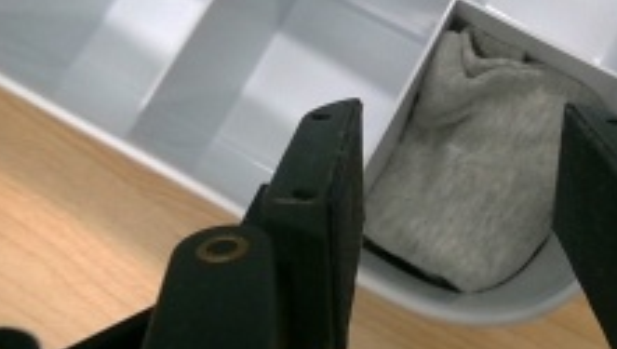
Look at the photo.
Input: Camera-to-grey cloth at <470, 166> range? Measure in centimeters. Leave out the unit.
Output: 18.3
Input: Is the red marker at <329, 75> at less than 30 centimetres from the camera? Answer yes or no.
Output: No red marker visible.
